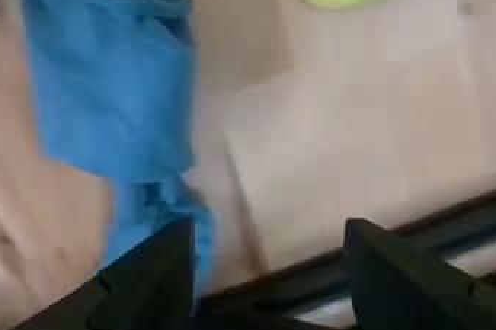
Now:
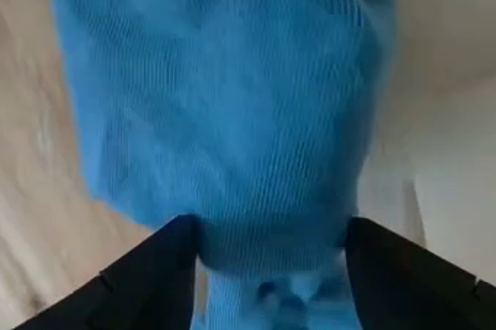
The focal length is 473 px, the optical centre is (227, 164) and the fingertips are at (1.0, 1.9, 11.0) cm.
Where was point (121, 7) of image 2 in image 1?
[67, 46]
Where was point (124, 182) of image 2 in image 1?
[66, 140]
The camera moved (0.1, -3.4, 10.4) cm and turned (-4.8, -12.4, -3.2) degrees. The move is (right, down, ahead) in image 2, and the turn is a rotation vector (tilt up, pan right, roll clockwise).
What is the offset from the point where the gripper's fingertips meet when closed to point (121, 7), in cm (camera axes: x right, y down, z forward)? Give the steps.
In image 1: (67, 46)
Lens distortion: small
Without the rotation = (67, 46) rotated by (4.8, 12.4, 3.2) degrees = (180, 4)
Parallax in x = 180 - 121 = 59 px
Pixels from centre = 180 - 227 = -47 px
Depth = (focal length × move right - pixels from centre × move ahead) / parallax = (473 × 0.1 - (-47) × 10.4) / 59 = (47.3 - (-488.8)) / 59 = 536.1 / 59 = 9.1 cm
Right of the camera = (x - centre x) × depth / focal length = (121 - 227) × 9.1 / 473 = -2.0 cm
Down from the camera = (y - centre y) × depth / focal length = (7 - 164) × 9.1 / 473 = -3.0 cm
Offset = (right, down, depth) - fingertips = (-2.0, -3.0, 9.1) - (1.0, 1.9, 11.0) = (-3.0, -4.9, -1.9) cm
Between the fingers? no
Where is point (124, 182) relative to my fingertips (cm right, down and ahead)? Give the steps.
In image 1: (66, 140)
Lens distortion: small
Without the rotation = (66, 140) rotated by (4.8, 12.4, 3.2) degrees = (176, 96)
Parallax in y = 96 - 182 = -86 px
Pixels from centre = 96 - 164 = -68 px
Depth = (focal length × move down - pixels from centre × move ahead) / parallax = (473 × (-3.4) - (-68) × 10.4) / (-86) = (-1608.2 - (-707.2)) / (-86) = -901 / (-86) = 10.5 cm
Right of the camera = (x - centre x) × depth / focal length = (124 - 227) × 10.5 / 473 = -2.3 cm
Down from the camera = (y - centre y) × depth / focal length = (182 - 164) × 10.5 / 473 = 0.4 cm
Offset = (right, down, depth) - fingertips = (-2.3, 0.4, 10.5) - (1.0, 1.9, 11.0) = (-3.3, -1.5, -0.5) cm
Between the fingers? maybe
